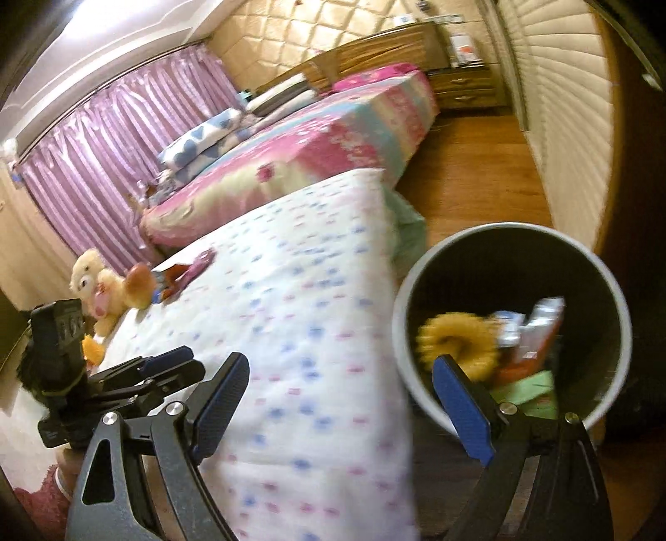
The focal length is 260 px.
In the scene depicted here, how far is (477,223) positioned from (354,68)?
198.5 centimetres

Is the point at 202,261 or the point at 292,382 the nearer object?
the point at 292,382

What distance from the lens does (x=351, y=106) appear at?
0.828m

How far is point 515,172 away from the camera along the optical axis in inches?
35.71

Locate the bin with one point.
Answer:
(616, 299)

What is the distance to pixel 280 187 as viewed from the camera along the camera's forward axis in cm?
65.5

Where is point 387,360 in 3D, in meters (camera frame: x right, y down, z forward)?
(0.034, 0.051, 0.169)

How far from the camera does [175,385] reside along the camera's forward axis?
168mm

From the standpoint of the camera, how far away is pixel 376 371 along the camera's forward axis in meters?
0.159

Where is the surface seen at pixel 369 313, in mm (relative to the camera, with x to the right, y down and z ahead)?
(23, 21, 190)

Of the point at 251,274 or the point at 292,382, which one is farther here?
the point at 251,274

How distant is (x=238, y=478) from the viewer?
0.130 meters

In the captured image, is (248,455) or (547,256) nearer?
(248,455)

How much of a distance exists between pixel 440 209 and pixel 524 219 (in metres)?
0.352

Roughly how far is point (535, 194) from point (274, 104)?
1.821m

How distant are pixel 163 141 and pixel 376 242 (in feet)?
9.553

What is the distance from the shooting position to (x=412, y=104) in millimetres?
1146

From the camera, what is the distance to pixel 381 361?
0.542 ft
